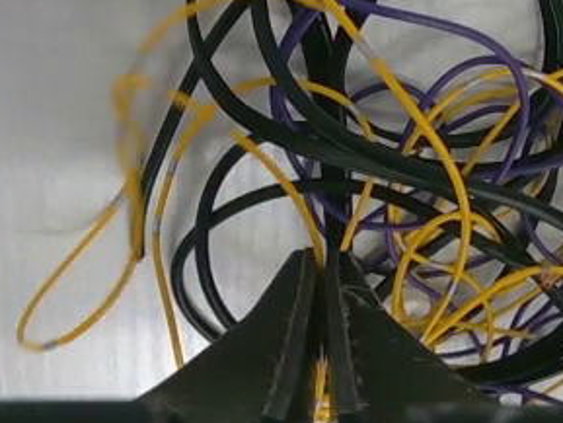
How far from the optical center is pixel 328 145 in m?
0.154

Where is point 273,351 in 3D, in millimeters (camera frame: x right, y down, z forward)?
(-1, 17, 93)

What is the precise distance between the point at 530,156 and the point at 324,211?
0.170ft

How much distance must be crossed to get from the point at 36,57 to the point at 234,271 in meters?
0.071

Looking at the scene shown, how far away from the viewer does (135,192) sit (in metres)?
0.181

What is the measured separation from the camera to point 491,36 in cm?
17.8

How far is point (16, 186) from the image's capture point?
0.176 meters

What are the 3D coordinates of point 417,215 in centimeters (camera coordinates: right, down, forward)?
(3.1, 0.1, 18.1)

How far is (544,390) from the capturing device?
0.232 m

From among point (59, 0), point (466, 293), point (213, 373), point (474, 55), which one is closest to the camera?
point (213, 373)

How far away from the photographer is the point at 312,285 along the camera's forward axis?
124 mm

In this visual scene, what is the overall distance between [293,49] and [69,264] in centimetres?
7.5

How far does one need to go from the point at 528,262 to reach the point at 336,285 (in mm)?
82

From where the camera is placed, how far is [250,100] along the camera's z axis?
0.174m

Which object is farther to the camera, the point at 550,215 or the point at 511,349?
the point at 511,349

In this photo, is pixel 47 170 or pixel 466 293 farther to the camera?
pixel 466 293

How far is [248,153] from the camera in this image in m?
0.181

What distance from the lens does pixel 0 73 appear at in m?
0.163

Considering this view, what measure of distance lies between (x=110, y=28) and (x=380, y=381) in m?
0.109

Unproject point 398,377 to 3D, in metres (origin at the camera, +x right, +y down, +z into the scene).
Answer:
(0.012, 0.018, 0.084)

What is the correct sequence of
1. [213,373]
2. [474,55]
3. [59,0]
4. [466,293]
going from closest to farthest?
[213,373] → [59,0] → [474,55] → [466,293]

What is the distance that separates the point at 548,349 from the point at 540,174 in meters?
0.046
